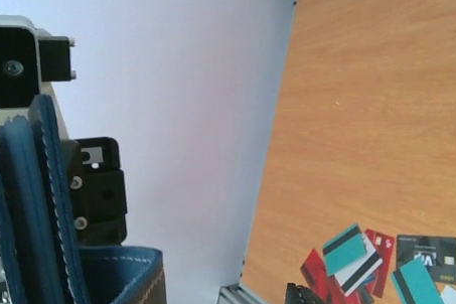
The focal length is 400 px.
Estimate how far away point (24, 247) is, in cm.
9.3
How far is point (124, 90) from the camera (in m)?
0.809
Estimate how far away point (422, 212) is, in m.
0.501
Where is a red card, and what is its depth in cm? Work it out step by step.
Location: (383, 243)
Edge pixels: (380, 232), (381, 296)
Size in pixels = √((381 - 380)² + (296 - 232)²) = 64 px
True size ≈ 8.6 cm
Depth = focal length × true size / size in pixels = 400 × 8.6 / 64 = 53.8 cm
